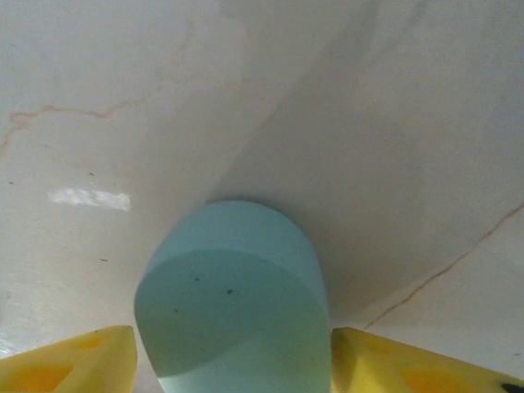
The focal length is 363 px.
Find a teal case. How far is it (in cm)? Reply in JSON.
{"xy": [234, 352], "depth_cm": 7.7}
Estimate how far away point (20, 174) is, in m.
0.090
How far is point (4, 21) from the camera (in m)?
0.072
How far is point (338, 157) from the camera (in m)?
0.076
